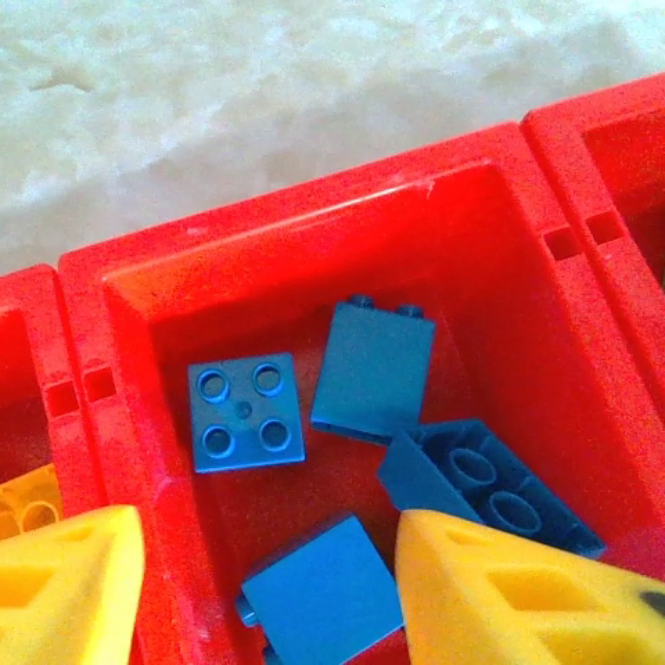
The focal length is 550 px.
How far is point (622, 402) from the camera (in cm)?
11.6
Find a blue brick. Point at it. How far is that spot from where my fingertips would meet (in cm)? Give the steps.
Where the fingertips would meet: at (269, 535), depth ≈ 9.4 cm
Blue brick: at (323, 593), depth ≈ 15.1 cm
Ahead = object depth - fingertip depth = 15.1 - 9.4 = 5.7 cm
Right of the fingertips ≈ 1.5 cm
Down from the fingertips ≈ 3.7 cm
Distance = √(ahead² + right² + down²) = √(5.7² + 1.5² + 3.7²) = 7.0 cm
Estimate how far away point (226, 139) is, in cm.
22.8
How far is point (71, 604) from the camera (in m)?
0.063
